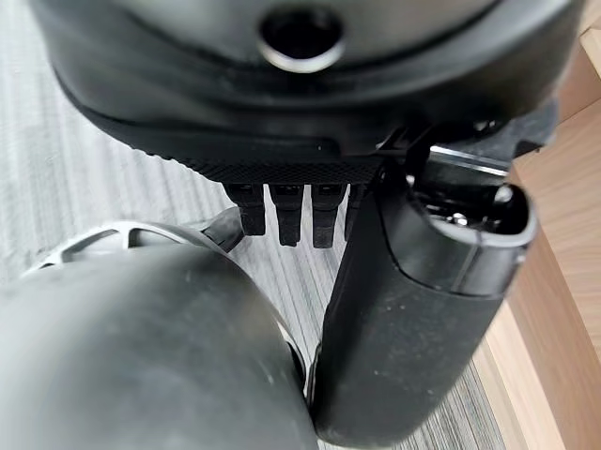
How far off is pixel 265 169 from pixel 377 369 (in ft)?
0.209

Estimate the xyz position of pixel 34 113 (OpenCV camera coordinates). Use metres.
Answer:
(-0.573, -0.247, 0.585)

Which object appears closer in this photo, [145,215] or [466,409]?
[145,215]

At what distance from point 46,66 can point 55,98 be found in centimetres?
8.8

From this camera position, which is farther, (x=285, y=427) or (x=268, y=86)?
(x=285, y=427)

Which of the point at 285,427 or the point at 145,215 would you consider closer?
the point at 285,427

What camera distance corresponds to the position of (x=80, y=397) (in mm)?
63

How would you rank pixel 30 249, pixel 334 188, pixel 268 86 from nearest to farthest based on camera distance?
pixel 268 86, pixel 334 188, pixel 30 249

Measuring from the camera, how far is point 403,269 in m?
0.057

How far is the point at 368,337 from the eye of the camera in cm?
6.5

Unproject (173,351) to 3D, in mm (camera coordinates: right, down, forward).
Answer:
(-39, 33, 80)

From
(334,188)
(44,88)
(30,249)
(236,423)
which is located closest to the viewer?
(236,423)

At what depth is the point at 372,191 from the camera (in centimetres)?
6.5

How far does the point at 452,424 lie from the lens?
65.9cm

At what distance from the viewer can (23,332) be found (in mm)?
78

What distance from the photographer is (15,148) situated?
56.0 centimetres

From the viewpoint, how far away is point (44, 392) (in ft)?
0.206

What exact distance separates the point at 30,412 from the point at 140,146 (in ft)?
0.200

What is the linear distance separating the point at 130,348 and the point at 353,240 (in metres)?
0.066

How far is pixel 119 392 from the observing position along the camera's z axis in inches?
2.58

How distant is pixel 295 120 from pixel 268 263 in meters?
0.599

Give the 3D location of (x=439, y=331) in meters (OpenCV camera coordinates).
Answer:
(0.027, 0.021, 0.061)

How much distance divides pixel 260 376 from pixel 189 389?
0.023 meters
